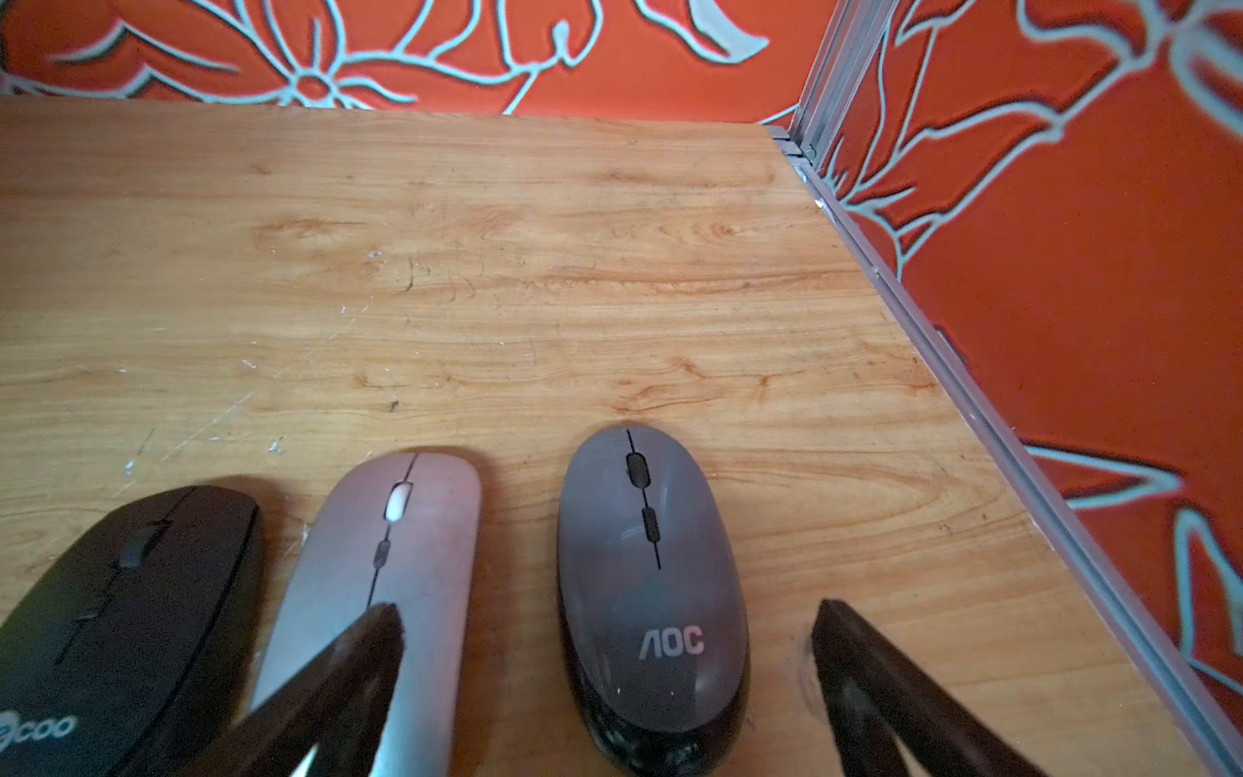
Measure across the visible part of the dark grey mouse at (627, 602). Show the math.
Actual size ≈ 6.0 cm
Opposite edges: (559, 607), (742, 595)
Apparent size = sqrt((742 - 559)^2 + (607 - 595)^2) = 183 px
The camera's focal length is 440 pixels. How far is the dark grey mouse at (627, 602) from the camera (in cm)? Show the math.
Depth = focal length * actual size / apparent size = 440 * 6.0 / 183 = 14.4 cm
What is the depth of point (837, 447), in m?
0.207
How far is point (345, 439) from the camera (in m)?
0.185
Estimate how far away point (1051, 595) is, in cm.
17.6
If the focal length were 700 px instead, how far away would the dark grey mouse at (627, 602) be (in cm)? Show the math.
Depth = focal length * actual size / apparent size = 700 * 6.0 / 183 = 23.0 cm
